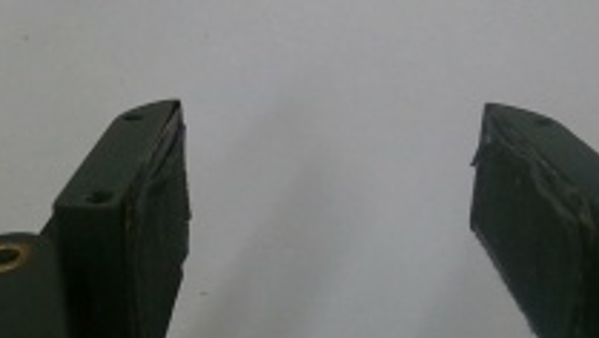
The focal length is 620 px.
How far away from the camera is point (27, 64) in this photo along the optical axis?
168mm

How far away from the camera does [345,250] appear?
0.532 feet

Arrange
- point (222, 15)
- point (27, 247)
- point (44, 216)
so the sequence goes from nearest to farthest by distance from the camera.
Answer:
point (27, 247) → point (44, 216) → point (222, 15)

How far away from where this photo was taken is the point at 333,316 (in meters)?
0.156

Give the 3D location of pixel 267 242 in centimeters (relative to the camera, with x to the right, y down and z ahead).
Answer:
(-0.8, 1.9, 16.0)

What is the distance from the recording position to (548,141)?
0.304ft

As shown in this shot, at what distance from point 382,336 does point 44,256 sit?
10.2 centimetres

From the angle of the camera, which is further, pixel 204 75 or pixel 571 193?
pixel 204 75

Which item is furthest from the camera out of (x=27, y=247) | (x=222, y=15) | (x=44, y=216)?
(x=222, y=15)

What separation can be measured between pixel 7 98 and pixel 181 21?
0.052 m

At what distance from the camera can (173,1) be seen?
0.180 metres

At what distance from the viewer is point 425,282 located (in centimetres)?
16.2

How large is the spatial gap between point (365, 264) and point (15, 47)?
11.2cm

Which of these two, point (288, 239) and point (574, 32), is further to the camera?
point (574, 32)

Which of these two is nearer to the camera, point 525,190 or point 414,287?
point 525,190

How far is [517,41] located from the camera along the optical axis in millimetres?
190

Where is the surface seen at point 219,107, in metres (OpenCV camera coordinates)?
(-0.022, -0.017, 0.171)

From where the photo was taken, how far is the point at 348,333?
155mm

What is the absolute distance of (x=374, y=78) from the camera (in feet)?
0.590

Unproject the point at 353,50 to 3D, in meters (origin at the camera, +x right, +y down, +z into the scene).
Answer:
(0.016, -0.035, 0.182)

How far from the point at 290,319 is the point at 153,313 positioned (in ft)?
0.235

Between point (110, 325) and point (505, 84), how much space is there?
143 millimetres

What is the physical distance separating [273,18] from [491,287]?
0.097 m
